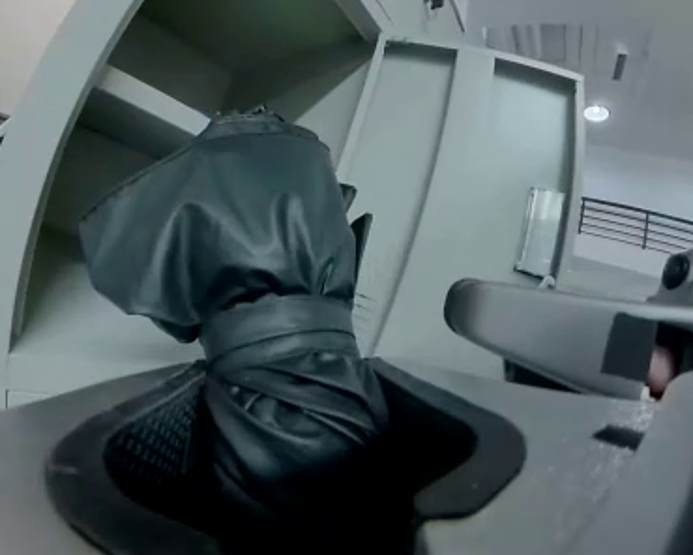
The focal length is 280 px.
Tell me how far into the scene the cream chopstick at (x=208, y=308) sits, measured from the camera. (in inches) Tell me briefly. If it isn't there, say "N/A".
N/A
